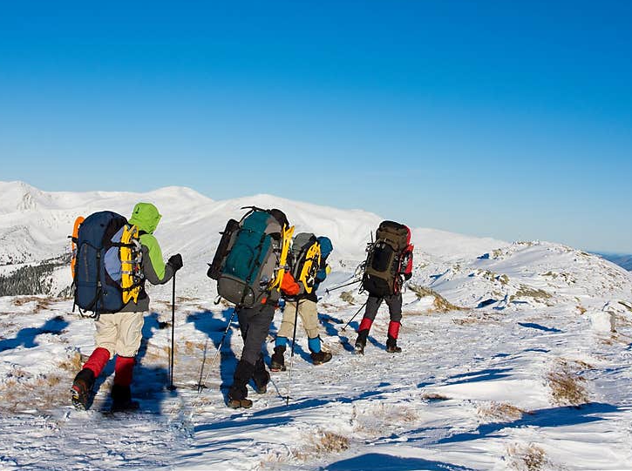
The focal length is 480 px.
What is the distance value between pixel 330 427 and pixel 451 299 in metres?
27.8

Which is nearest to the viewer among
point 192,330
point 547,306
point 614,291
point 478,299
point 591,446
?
point 591,446

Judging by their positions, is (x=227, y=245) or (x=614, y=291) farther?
(x=614, y=291)

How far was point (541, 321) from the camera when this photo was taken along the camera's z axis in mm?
20761

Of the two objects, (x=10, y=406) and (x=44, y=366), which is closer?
(x=10, y=406)

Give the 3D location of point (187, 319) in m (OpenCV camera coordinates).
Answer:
(-4.34, 2.87, 16.11)

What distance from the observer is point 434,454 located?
5.56 metres

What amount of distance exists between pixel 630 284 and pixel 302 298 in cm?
5573

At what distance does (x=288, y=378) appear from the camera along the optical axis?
10.8 m

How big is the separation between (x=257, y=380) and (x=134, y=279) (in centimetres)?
316

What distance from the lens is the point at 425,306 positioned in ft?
78.2

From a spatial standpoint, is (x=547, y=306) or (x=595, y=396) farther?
(x=547, y=306)

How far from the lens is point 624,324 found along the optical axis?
20.5m

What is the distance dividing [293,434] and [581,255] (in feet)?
202

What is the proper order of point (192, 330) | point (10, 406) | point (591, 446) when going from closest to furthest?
point (591, 446), point (10, 406), point (192, 330)

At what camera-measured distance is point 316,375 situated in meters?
11.1

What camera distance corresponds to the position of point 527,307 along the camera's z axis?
85.4 feet

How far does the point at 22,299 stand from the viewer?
55.7ft

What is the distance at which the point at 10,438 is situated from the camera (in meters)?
6.14

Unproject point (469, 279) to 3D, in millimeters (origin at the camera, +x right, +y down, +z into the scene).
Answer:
(12131, 3557, 38473)

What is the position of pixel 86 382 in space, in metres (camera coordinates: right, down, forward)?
(-3.51, 2.26, 7.22)

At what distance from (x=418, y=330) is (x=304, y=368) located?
7.81 m

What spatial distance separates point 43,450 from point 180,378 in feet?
15.8
